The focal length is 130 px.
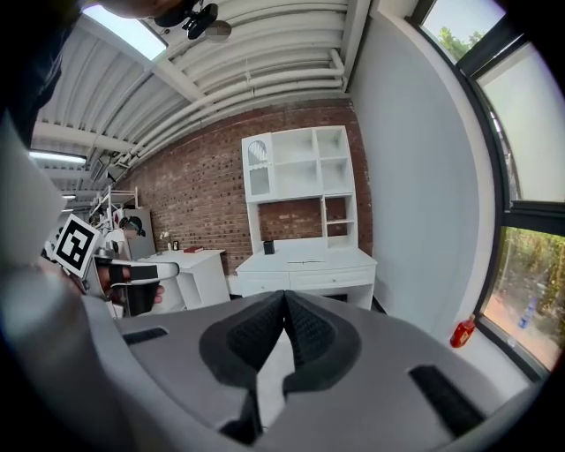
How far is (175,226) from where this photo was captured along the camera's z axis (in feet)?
5.96

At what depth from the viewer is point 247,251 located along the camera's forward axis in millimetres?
1662

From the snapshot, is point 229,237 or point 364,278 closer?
point 364,278

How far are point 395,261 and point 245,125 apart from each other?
89.94 inches

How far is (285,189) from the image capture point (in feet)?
4.68

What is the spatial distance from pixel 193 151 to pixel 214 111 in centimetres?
65.9

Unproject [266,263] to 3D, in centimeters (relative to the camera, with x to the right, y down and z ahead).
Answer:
(-15.4, 30.2, 105.0)

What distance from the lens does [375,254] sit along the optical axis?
54.06 inches

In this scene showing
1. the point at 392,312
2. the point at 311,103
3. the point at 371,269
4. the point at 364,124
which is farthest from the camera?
the point at 311,103

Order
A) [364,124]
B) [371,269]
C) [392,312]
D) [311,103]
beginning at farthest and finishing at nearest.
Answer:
[311,103] → [364,124] → [392,312] → [371,269]

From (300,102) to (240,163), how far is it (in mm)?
1117

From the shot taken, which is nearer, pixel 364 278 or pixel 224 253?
pixel 364 278

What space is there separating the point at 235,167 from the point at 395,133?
1.71 m

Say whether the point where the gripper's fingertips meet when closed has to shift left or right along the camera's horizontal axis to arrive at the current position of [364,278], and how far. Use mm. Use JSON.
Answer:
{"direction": "right", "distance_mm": 562}

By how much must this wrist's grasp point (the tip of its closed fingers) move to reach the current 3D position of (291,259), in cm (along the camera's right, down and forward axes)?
(6.0, 22.2, 95.9)

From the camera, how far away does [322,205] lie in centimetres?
121.1

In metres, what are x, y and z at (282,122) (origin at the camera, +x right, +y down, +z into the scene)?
(-0.029, -1.288, 1.408)

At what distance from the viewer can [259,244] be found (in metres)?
1.45

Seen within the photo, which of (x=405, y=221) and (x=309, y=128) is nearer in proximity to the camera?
(x=405, y=221)

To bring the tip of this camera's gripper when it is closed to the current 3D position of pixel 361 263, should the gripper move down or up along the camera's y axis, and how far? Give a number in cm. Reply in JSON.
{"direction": "down", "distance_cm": 21.1}

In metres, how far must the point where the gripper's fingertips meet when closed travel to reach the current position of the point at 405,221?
1.20

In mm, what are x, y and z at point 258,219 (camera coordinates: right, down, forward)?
(-304, -77, 1481)

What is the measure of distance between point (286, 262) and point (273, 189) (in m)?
0.65

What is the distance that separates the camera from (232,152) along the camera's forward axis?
154.1cm

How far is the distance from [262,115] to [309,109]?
23.71 inches

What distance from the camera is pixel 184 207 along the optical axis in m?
1.75

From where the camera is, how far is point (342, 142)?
3.713ft
